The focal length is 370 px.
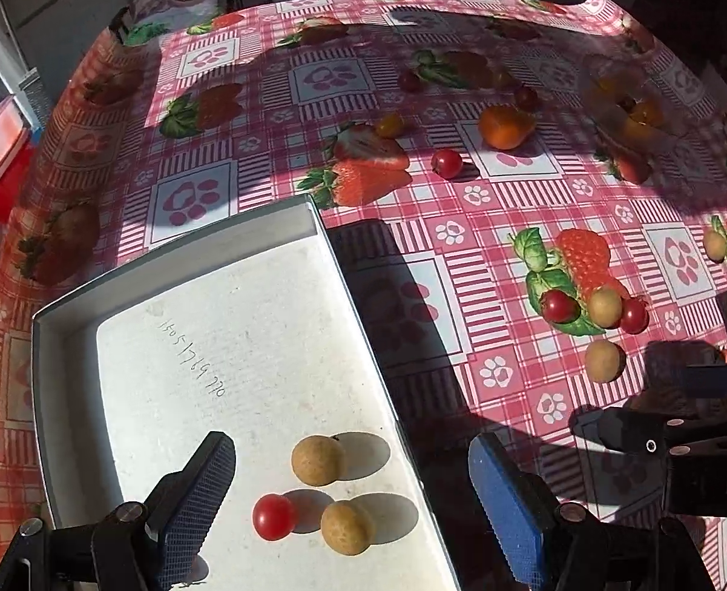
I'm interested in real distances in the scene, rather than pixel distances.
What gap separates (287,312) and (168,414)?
0.304ft

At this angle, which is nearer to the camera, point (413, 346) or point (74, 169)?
point (413, 346)

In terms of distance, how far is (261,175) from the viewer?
0.860ft

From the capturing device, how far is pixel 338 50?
13.16 inches

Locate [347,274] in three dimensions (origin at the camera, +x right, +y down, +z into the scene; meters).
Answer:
(-0.010, -0.013, 0.225)

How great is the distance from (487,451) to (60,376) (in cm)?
25.8

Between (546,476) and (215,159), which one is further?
(215,159)

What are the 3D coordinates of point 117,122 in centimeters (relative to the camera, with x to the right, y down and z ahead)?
(-26.2, -19.7, 31.1)

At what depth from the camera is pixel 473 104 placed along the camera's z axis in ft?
0.964

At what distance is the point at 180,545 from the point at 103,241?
26.8 cm

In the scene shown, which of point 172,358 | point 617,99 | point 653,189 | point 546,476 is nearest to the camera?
point 546,476

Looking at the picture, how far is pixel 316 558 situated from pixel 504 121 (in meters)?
0.307

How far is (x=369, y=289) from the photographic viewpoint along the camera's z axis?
8.66 inches

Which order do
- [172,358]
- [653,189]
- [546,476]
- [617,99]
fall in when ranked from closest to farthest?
[546,476] < [172,358] < [653,189] < [617,99]

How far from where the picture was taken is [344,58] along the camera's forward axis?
0.326 metres

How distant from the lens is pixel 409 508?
16.8cm

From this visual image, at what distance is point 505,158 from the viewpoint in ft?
0.870

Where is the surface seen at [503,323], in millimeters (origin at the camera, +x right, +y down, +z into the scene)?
(83, 15, 211)

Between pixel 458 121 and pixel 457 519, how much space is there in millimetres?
289

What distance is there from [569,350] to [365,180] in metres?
0.175

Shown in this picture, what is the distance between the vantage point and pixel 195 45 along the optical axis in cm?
37.1

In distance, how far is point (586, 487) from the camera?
6.64 inches
